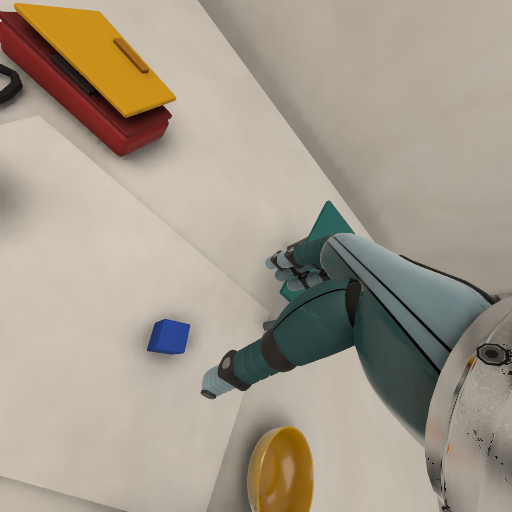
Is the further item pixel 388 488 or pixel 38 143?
pixel 388 488

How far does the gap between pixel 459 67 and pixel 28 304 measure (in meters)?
1.200

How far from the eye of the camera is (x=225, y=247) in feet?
1.337

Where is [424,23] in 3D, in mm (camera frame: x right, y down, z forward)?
(516, -712, 662)

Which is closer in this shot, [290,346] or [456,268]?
[290,346]

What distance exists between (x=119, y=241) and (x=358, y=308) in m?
0.301

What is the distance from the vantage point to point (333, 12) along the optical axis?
70.5 centimetres

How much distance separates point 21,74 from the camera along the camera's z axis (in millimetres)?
277

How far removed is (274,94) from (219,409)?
108.3cm

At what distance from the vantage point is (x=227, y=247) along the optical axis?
1.348ft

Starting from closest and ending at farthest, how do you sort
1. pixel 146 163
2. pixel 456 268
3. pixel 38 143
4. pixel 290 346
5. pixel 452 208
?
1. pixel 290 346
2. pixel 38 143
3. pixel 146 163
4. pixel 452 208
5. pixel 456 268

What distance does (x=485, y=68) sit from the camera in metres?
0.684

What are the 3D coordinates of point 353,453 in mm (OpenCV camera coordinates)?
(201, 407, 445)

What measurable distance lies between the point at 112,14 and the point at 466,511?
71.6 cm

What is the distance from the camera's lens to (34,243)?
8.86 inches

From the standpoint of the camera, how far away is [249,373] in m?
0.097

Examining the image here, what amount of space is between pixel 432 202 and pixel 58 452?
1338mm

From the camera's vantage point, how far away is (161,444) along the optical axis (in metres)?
0.237

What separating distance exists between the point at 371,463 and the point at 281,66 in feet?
4.105

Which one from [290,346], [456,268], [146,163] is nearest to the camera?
[290,346]

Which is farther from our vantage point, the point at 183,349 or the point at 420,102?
the point at 420,102

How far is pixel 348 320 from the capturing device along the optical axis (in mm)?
72

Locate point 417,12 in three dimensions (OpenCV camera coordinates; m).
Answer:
(0.487, -0.735, 0.653)
